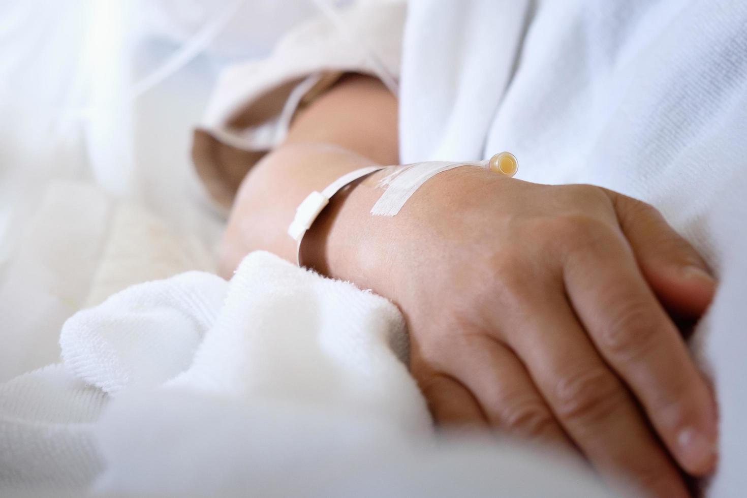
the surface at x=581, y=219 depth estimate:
8.6 inches.
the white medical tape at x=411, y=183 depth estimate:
10.7 inches.
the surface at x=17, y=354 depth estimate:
11.4 inches.
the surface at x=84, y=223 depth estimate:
14.7 inches.
